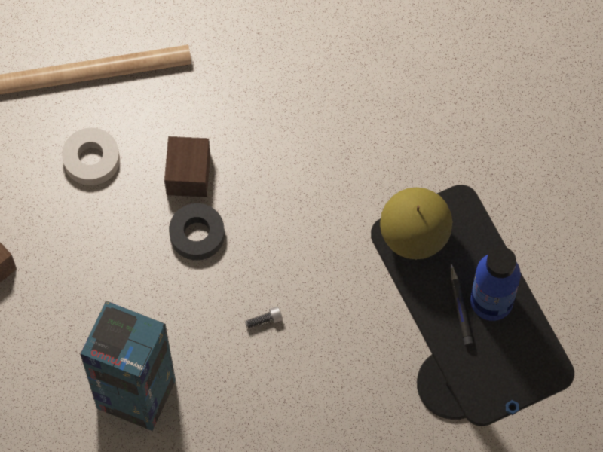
how far away is the box at (129, 364) from the pen at (460, 309)
(Unit: meters) Leave out the unit.
Answer:
0.4
Under 4 m from the camera, the bottle at (495, 284)? (yes/no)
Answer:
yes
Say the depth of the point at (88, 341). (Unit: meters) Leave out the unit.
Answer:
2.3
Distance of the point at (215, 184) from the lens, in meters? Leave out the unit.
Answer:
2.6
